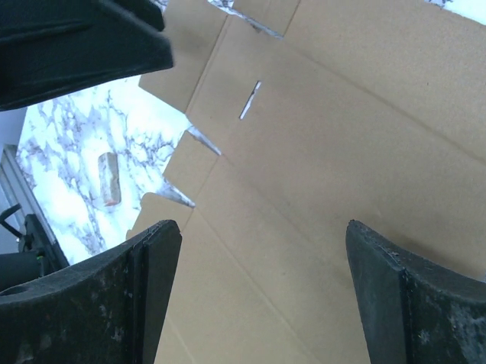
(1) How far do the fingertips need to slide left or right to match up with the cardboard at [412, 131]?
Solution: 7.6 centimetres to the right.
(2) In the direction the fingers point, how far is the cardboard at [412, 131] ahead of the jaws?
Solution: ~4.7 centimetres.
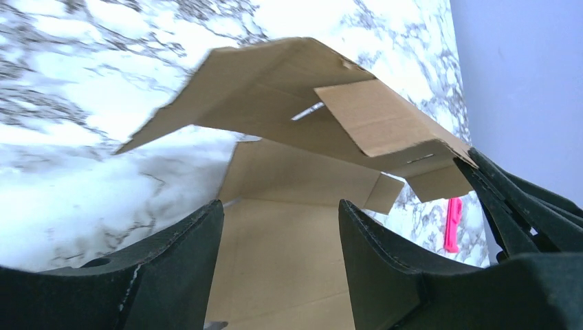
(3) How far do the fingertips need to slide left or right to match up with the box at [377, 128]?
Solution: 4.4 centimetres to the right.
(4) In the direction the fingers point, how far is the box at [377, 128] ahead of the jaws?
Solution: ~1.5 centimetres.
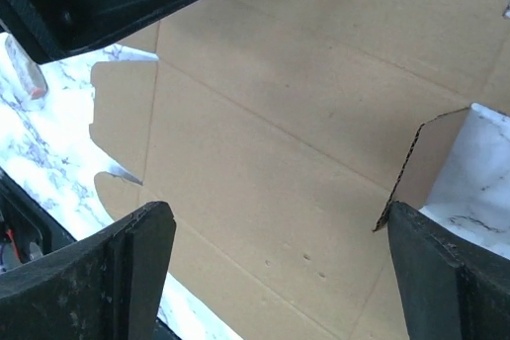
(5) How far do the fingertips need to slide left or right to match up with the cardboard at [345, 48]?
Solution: 2.7 centimetres to the right.
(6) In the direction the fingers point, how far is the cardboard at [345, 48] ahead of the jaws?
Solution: ~7.1 centimetres.
